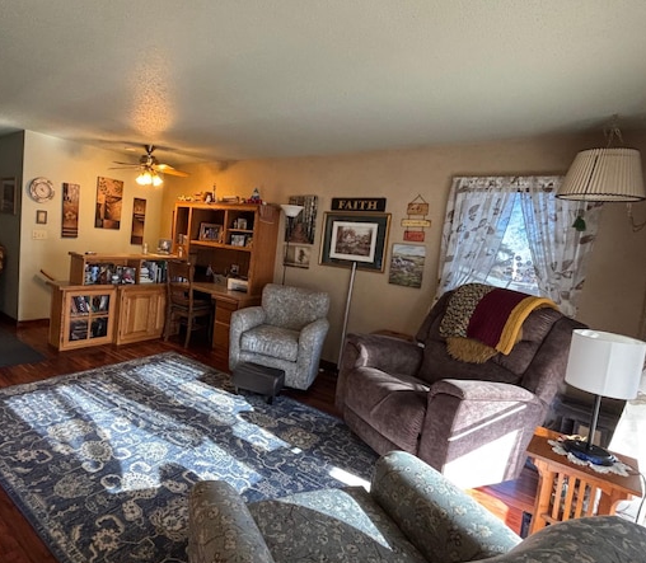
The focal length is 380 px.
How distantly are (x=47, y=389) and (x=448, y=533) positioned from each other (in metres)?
3.09

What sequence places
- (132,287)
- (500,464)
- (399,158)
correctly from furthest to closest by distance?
(132,287) > (399,158) > (500,464)

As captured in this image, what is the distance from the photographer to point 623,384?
1554mm

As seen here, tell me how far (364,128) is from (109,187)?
12.7 feet

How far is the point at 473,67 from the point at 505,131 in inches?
45.5

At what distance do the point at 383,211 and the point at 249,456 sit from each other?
8.10 feet

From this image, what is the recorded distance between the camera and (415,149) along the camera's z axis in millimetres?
3514

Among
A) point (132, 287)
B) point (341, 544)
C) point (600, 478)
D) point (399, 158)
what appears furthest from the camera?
point (132, 287)

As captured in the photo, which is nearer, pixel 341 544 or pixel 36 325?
pixel 341 544

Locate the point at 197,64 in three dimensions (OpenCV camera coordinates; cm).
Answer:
(-69, -119, 202)

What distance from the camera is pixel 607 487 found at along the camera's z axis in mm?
1576

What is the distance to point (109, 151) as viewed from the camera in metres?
4.97

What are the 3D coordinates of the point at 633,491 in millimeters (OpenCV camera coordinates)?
(1223, 823, 1526)

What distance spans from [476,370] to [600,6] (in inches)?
81.7

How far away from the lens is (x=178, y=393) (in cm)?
315

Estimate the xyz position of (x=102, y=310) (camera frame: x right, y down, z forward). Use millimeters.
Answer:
(-2417, 314, 4094)

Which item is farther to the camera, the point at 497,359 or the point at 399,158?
the point at 399,158

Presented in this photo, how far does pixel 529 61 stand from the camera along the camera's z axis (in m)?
1.73

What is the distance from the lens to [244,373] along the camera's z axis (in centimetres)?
318

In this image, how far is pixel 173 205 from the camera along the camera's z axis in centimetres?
575

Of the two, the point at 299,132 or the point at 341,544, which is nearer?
the point at 341,544

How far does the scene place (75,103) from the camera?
295 cm

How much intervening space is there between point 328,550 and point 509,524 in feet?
4.71
